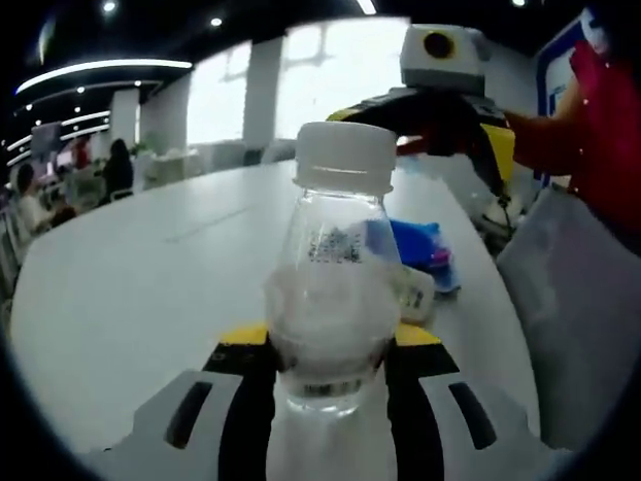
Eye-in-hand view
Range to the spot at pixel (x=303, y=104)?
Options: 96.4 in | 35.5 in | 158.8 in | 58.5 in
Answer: 96.4 in
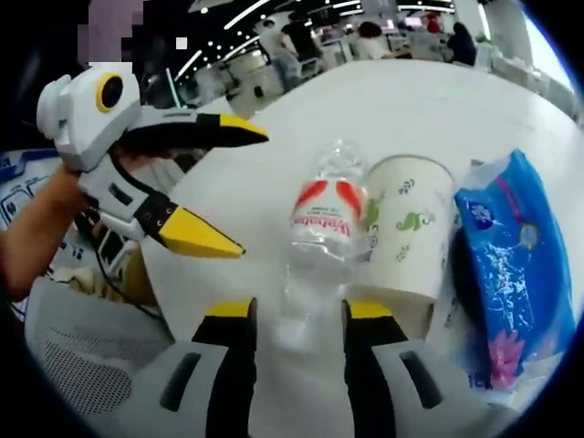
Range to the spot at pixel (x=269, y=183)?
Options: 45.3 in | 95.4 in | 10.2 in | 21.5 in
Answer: 10.2 in
